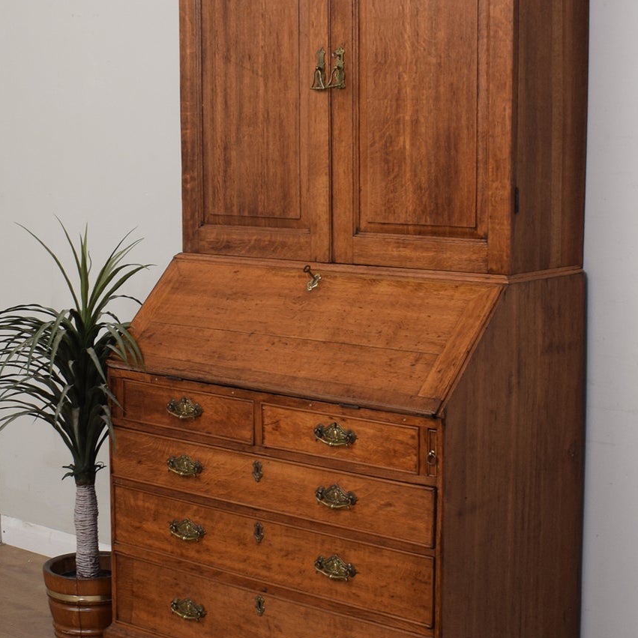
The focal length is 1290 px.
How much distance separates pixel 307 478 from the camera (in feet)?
9.31

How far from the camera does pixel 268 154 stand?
10.2ft

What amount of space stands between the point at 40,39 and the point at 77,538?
5.56 ft

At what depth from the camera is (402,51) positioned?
284cm

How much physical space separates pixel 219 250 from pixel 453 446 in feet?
3.06

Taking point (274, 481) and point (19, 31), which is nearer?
point (274, 481)

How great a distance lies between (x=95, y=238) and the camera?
412 cm

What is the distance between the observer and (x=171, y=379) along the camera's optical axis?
309cm

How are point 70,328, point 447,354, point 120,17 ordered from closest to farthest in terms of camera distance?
point 447,354 < point 70,328 < point 120,17

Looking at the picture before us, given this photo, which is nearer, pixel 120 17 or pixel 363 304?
pixel 363 304

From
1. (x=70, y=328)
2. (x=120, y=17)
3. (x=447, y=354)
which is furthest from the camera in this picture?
(x=120, y=17)

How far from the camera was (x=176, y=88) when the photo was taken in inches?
150

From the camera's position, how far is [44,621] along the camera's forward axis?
146 inches

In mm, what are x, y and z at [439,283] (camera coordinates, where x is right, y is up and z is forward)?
(263, 79, 2806)

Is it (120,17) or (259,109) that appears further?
(120,17)

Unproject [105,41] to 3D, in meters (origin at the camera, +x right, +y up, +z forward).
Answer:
(-0.67, 0.87, 4.02)

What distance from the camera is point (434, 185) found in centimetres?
283

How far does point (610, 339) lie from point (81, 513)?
148cm

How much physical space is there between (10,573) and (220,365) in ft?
5.11

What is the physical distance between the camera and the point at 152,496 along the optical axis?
3.18 m

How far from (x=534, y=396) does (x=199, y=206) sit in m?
1.00

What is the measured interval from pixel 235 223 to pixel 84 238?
0.68 m

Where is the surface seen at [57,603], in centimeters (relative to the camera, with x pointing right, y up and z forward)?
(-70, -76, 348)
